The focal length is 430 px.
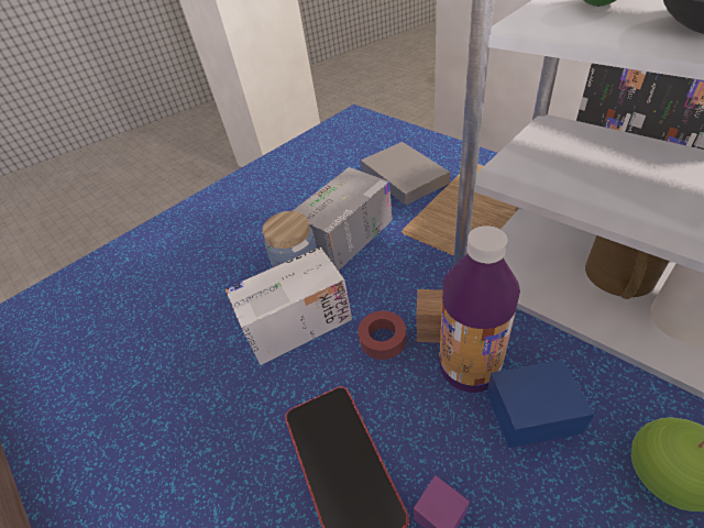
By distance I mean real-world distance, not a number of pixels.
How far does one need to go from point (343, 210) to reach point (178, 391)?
29.9cm

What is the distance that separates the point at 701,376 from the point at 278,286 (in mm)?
440

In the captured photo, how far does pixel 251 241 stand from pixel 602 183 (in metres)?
0.473

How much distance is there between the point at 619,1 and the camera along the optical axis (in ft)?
1.191

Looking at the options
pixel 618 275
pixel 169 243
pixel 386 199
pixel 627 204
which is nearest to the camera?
pixel 627 204

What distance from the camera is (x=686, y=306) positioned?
1.391ft

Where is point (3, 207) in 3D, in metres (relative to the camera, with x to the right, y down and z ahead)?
(-1.814, -0.295, 2.233)

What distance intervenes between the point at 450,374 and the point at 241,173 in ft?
1.831

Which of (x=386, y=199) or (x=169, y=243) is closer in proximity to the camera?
(x=386, y=199)

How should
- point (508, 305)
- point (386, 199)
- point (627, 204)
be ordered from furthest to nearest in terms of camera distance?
point (386, 199)
point (627, 204)
point (508, 305)

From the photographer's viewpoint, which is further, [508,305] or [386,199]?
[386,199]

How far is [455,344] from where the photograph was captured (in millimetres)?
403

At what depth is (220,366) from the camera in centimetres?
51.0

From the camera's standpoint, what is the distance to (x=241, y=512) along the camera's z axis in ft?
1.296

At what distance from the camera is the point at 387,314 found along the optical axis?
20.13 inches

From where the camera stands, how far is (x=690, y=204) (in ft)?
1.273

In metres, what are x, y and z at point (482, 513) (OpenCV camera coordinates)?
(0.113, 0.216, 0.372)

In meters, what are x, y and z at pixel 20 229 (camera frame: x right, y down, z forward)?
(-1.603, -0.167, 2.071)

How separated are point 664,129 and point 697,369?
266 millimetres

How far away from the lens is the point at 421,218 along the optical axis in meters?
0.655

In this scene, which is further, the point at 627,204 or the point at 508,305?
the point at 627,204

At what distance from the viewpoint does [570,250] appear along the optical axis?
0.560 m

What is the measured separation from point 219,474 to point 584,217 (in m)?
0.425
